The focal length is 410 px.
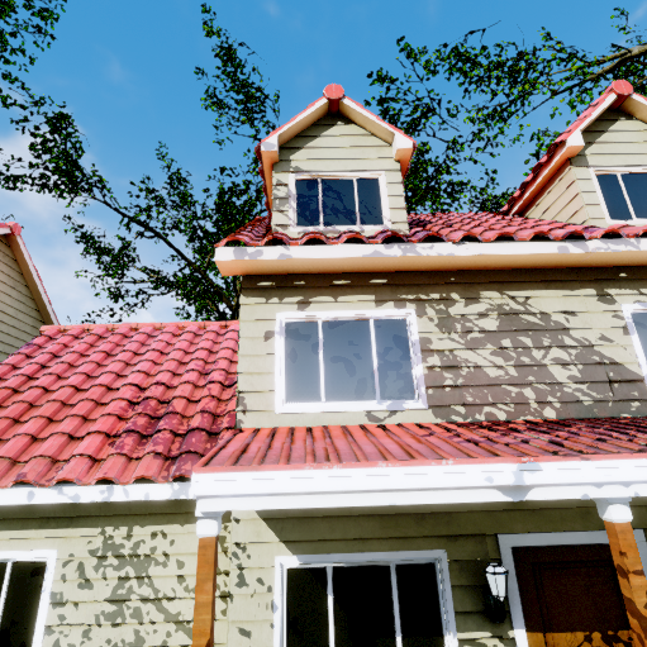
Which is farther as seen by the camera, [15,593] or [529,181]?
[529,181]

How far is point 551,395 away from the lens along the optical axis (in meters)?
5.55

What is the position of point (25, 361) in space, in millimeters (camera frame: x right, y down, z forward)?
(-6070, 756, 8174)

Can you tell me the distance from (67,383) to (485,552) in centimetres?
711

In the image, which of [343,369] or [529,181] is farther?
[529,181]

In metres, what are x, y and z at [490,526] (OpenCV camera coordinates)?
(1.99, 2.40, 5.05)

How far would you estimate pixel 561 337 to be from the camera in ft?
19.1

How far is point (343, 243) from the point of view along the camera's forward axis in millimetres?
6153

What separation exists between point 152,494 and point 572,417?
5599mm

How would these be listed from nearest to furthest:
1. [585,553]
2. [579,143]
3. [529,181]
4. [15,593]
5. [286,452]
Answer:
[286,452] → [585,553] → [15,593] → [579,143] → [529,181]

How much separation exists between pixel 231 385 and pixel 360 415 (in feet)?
9.67

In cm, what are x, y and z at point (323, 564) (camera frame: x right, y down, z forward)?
(-1, 278, 489)

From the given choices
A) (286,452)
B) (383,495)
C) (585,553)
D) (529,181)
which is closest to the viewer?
(383,495)

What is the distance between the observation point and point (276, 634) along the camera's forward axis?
183 inches

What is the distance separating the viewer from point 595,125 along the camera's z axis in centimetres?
702

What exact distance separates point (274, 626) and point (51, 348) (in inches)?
276

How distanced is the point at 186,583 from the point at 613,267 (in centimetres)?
755

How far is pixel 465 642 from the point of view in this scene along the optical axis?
4.69m

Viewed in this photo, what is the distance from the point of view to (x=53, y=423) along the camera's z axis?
21.2ft

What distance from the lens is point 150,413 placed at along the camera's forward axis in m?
6.58

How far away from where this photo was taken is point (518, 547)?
5038 mm

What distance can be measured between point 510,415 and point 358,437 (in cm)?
228

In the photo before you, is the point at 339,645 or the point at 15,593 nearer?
the point at 339,645
